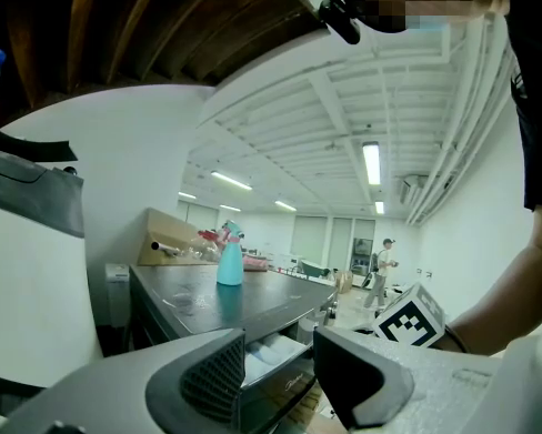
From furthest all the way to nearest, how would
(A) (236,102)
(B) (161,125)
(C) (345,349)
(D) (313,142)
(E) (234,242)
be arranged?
(D) (313,142) > (A) (236,102) > (B) (161,125) > (E) (234,242) > (C) (345,349)

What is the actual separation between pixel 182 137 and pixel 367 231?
15.872ft

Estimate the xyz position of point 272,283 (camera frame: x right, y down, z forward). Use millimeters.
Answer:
(4, 237, 565)

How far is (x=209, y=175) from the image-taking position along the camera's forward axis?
4341 mm

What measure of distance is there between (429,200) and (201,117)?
13.498ft

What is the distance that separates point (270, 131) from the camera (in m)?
2.564

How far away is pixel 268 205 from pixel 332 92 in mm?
3664

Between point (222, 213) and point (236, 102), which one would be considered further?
point (222, 213)

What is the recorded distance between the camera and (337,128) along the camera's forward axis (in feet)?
6.153

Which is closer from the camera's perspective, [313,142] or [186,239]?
[186,239]

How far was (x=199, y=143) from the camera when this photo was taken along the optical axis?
315.6cm

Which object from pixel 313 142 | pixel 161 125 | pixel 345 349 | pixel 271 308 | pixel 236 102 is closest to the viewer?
pixel 345 349

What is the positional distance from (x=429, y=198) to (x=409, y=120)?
1.830 meters

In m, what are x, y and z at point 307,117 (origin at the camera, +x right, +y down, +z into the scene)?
(0.454, -1.340, 2.081)

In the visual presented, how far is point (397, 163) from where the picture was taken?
2435mm

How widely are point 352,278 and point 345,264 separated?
0.569m

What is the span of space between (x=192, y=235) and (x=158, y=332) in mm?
1469

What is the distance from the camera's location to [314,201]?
4635 mm

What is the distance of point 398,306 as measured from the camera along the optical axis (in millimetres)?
149

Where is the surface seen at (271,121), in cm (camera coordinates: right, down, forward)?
(-0.6, -138.9, 232.6)

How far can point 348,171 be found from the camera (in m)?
3.152

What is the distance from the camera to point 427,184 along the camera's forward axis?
6.844 ft

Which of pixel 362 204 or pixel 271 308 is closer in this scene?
pixel 271 308
